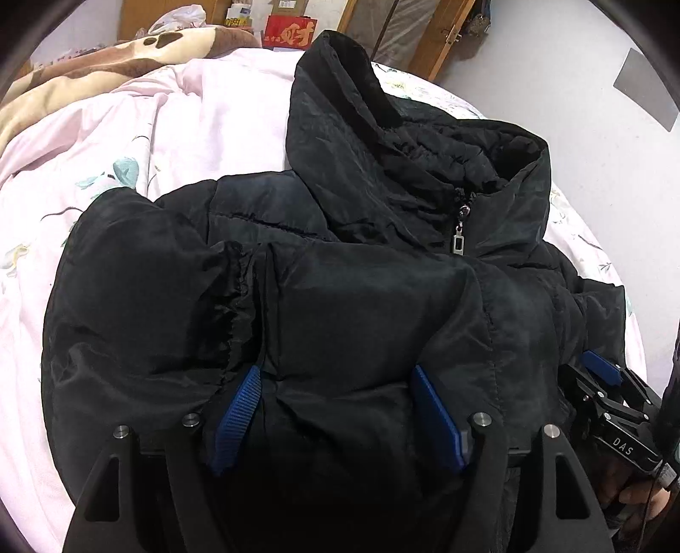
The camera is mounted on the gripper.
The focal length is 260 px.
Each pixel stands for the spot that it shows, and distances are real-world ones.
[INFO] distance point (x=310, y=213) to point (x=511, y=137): 26 centimetres
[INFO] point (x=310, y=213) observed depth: 15 centimetres
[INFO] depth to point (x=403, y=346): 11 centimetres
